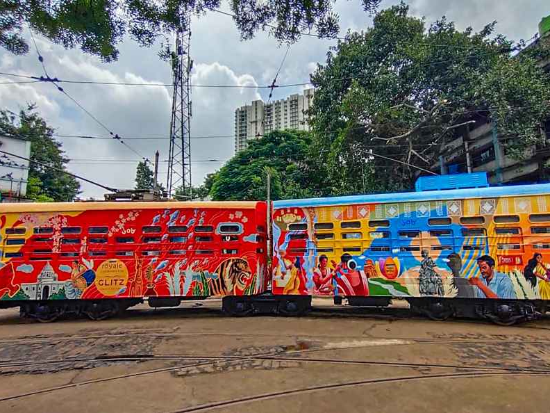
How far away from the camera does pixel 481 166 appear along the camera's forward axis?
23782mm

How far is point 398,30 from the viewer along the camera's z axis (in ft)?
61.8

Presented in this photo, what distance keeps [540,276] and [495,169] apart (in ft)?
57.4

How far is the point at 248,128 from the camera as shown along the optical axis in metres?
44.6

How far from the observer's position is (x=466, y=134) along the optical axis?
2334 cm

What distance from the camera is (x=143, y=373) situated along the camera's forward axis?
4.78 metres

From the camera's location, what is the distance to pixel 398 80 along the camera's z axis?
58.3ft

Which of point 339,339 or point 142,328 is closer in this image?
point 339,339

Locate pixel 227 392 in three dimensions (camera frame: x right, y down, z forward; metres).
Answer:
(-0.59, 2.32, 4.15)

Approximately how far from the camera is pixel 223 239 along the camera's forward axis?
8752 mm

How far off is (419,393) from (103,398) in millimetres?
3844

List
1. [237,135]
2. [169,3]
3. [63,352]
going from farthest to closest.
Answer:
[237,135], [63,352], [169,3]

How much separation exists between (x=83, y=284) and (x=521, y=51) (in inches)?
942

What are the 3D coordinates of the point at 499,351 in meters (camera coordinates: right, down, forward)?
(3.74, 2.41, 5.55)

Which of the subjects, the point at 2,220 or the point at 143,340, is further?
the point at 2,220

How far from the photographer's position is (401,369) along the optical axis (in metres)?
4.80

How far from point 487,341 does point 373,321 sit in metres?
2.38

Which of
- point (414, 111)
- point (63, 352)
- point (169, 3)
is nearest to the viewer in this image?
point (169, 3)

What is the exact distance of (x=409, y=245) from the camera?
7998mm

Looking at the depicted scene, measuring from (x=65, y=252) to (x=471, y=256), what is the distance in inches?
394

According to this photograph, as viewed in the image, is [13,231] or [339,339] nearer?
[339,339]

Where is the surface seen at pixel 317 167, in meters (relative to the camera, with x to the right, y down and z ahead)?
(2.99, -2.74, 23.65)

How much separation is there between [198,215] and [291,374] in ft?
17.0
